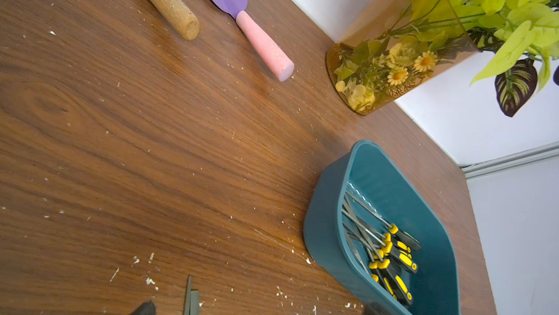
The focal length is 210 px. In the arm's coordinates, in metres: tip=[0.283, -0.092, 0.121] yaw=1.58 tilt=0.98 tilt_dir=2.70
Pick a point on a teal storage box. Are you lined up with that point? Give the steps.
Teal storage box: pixel (364, 172)
Where the gripper would land, going straight down: (188, 292)
Error right in the image ~ 0.232 m
Error up in the image ~ 0.146 m
Image right, in the arm's axes = (cos(yaw), sin(yaw)) = (cos(1.58), sin(1.58)) = (-0.009, 1.000)
Image up, in the arm's axes = (-sin(yaw), cos(yaw)) = (-1.000, -0.009)
Move = error right * image right + error up * image up = 0.232 * (-0.009, 1.000) + 0.146 * (-1.000, -0.009) = (-0.148, 0.231) m
Goal = tip + move = (0.283, -0.092) + (-0.148, 0.231) = (0.135, 0.139) m
Length of the move = sqrt((-0.148)**2 + 0.231**2) = 0.274 m
Lined up (within 0.02 m)? 0.274 >= 0.02, so no
